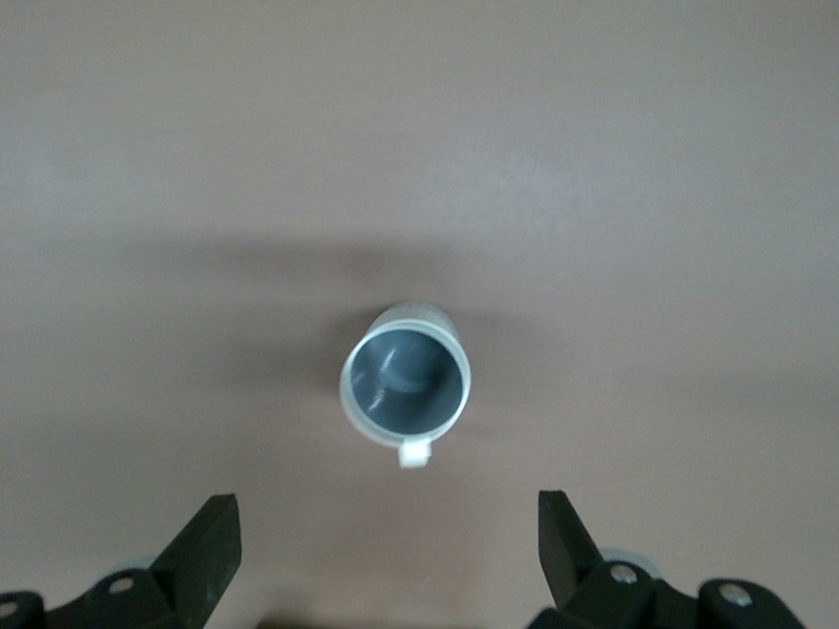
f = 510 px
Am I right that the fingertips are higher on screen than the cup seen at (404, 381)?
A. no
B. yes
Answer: A. no
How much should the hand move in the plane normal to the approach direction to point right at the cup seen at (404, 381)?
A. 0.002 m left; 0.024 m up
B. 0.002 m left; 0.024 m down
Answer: B. 0.002 m left; 0.024 m down
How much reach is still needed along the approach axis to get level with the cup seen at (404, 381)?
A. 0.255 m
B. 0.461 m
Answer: A. 0.255 m
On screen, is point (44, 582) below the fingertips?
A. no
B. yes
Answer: B. yes
